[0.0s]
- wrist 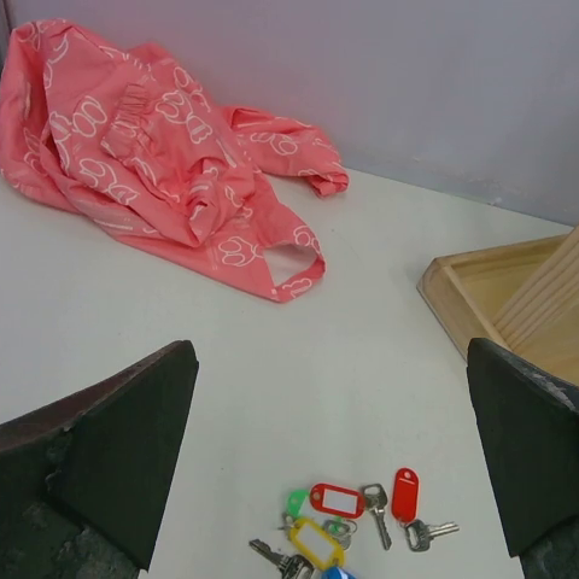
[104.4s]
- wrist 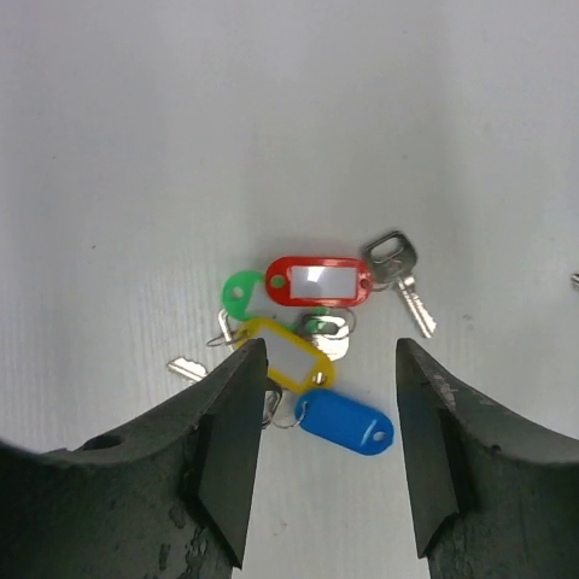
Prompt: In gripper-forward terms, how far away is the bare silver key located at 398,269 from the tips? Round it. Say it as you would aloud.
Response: seven centimetres

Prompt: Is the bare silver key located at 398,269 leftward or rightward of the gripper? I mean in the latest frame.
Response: right

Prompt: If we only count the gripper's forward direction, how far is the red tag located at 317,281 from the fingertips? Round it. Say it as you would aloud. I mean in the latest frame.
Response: five centimetres

